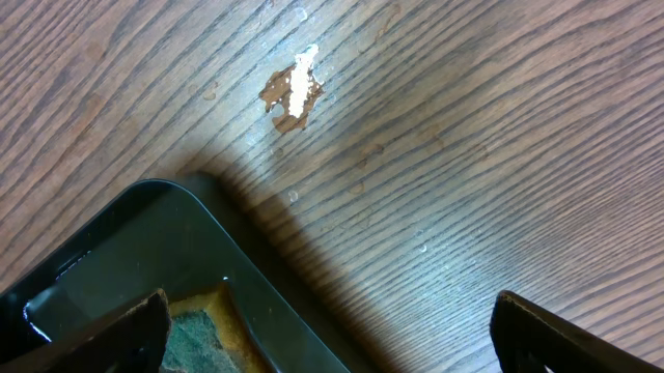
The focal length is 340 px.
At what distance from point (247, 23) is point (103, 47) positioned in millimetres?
80

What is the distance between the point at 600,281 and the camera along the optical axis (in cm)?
20.2

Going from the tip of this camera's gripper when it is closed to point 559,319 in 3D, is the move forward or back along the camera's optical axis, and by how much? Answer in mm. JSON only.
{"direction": "back", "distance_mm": 21}

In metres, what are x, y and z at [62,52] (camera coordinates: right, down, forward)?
(-0.145, -0.072, 0.181)

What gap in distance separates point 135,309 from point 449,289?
181 millimetres

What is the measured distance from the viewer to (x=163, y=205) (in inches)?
7.87

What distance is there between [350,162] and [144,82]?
0.121 m

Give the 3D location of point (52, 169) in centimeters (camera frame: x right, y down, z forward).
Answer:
(-16.7, -0.9, 20.1)

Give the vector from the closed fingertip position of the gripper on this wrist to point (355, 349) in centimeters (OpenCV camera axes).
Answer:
(1.8, 7.4, 12.7)

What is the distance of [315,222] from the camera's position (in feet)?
0.660

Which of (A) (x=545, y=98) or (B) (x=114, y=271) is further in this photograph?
(B) (x=114, y=271)

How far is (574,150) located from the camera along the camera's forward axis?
0.181 m

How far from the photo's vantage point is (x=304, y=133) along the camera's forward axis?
18.7 centimetres

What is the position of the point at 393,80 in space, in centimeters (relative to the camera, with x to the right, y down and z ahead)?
(3.4, -5.5, 17.6)

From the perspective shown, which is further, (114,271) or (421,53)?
(114,271)

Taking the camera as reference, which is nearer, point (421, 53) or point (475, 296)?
point (421, 53)

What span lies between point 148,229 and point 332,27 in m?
0.159

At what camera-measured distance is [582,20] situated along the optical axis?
164 mm

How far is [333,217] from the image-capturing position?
0.656 ft

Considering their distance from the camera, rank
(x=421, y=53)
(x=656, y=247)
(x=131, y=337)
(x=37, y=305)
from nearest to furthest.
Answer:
(x=131, y=337), (x=421, y=53), (x=656, y=247), (x=37, y=305)

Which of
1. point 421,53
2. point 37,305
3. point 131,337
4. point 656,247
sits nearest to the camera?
point 131,337

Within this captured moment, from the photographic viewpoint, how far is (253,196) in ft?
0.652

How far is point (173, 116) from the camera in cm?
18.8

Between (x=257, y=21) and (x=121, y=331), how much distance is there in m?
0.152

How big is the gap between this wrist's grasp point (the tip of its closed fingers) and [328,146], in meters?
0.109

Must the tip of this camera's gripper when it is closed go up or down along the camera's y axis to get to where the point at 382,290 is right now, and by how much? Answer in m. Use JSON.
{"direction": "down", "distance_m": 0.032}

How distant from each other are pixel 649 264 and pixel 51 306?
0.379 metres
